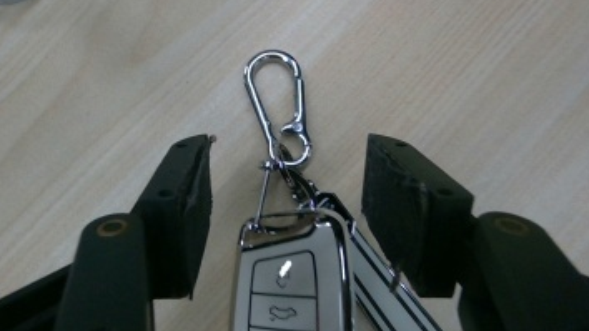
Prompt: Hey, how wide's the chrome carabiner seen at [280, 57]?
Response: about 0.017 metres

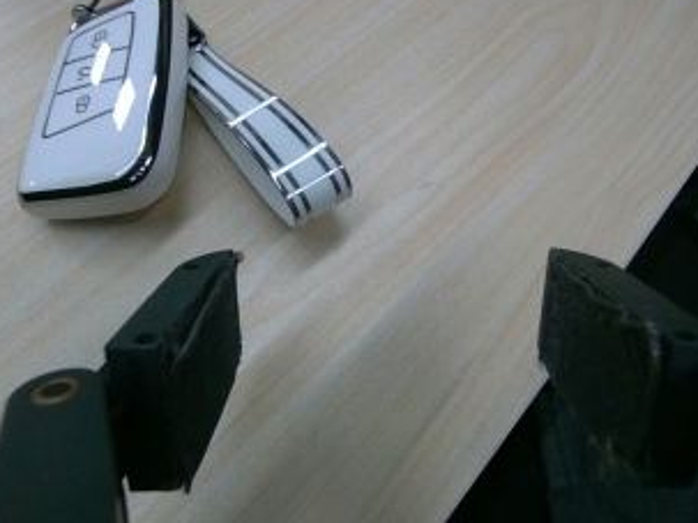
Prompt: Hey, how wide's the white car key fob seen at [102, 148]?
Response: about 0.039 metres

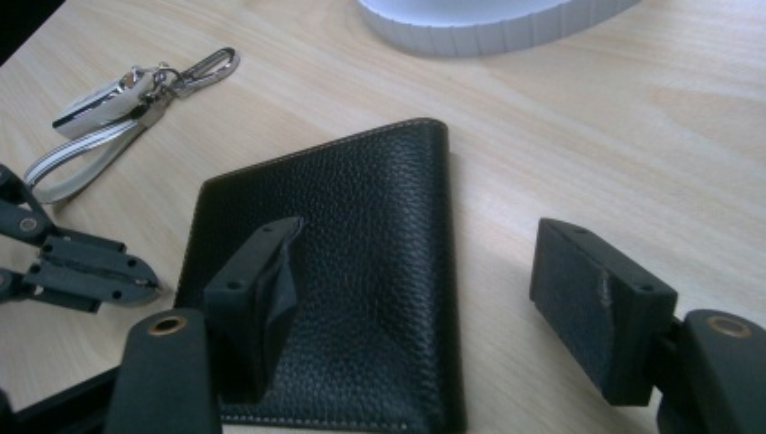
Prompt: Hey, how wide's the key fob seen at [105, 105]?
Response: about 0.019 metres

